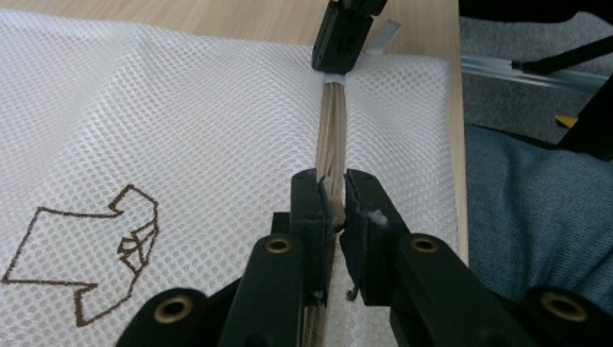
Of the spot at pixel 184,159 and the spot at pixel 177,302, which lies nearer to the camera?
The spot at pixel 177,302.
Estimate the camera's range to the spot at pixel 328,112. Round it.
Roughly 18 cm.
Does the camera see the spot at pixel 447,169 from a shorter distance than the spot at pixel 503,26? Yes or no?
Yes.
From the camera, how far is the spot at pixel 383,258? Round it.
Roughly 8 cm.
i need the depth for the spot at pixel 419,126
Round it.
Roughly 18 cm.
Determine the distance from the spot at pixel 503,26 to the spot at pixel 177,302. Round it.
Roughly 156 cm.
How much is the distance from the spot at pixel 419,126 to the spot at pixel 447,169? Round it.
Roughly 3 cm.
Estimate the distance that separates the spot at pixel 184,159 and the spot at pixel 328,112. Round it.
Roughly 9 cm.
